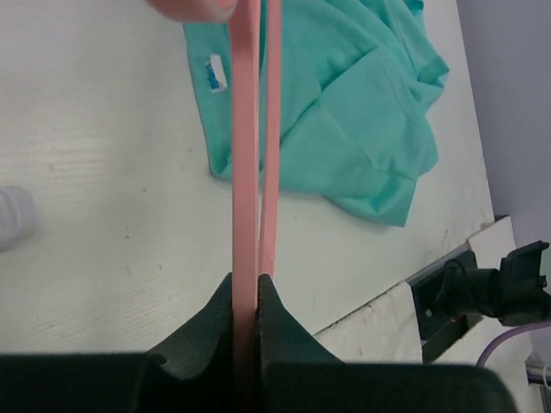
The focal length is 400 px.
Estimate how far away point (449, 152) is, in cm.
63.2
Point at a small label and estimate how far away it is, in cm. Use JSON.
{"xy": [217, 84], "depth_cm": 33.3}
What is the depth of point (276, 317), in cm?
9.8
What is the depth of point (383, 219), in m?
0.460
